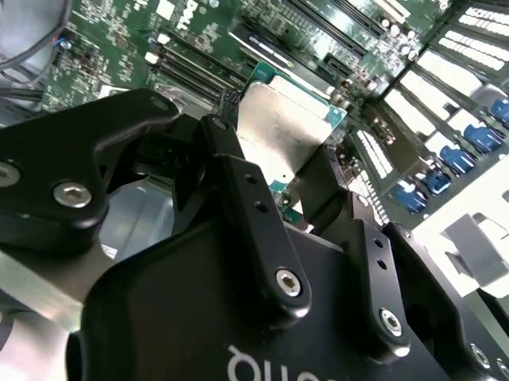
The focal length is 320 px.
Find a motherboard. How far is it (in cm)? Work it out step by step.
Position in the image: (186, 49)
Endpoints: (56, 55), (417, 55)
Apparent size = 417 − 56 = 361 px
Physical size ≈ 33.5 cm
Depth = focal length × physical size ÷ apparent size = 320 × 33.5 ÷ 361 = 29.7 cm
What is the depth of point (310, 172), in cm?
15.7
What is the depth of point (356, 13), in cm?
26.6
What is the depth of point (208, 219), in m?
0.08
